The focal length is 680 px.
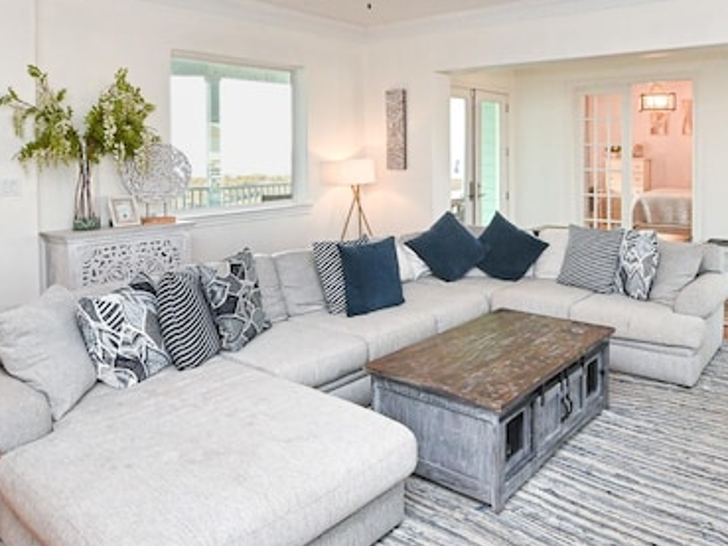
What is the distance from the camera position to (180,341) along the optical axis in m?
3.20

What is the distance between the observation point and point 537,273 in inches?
201

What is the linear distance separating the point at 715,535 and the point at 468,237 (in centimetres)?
303

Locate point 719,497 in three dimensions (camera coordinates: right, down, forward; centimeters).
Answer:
(150, 95, 276)

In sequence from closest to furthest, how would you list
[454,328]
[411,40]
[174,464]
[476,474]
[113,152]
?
1. [174,464]
2. [476,474]
3. [454,328]
4. [113,152]
5. [411,40]

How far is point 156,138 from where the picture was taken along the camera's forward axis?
17.6 ft

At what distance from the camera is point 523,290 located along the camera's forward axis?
15.5 feet

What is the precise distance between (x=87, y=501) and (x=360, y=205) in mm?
5409

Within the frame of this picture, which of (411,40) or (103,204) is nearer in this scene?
(103,204)

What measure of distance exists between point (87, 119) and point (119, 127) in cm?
20

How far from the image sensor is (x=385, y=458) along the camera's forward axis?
2.39 metres

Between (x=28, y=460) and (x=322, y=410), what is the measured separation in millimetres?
968

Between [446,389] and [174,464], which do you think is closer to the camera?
[174,464]

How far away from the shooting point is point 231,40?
593 cm

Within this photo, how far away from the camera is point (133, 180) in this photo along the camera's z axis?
5.25 meters

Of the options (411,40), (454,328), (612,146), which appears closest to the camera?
(454,328)

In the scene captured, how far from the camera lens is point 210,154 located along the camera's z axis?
6.10 metres

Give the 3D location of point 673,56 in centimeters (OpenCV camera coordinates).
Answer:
(344, -241, 716)

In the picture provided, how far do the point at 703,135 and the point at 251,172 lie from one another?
16.5 feet

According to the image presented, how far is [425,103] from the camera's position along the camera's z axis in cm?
675

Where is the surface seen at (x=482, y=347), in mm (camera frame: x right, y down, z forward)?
(610, 381, 3436)

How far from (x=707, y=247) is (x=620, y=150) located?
12.9 ft
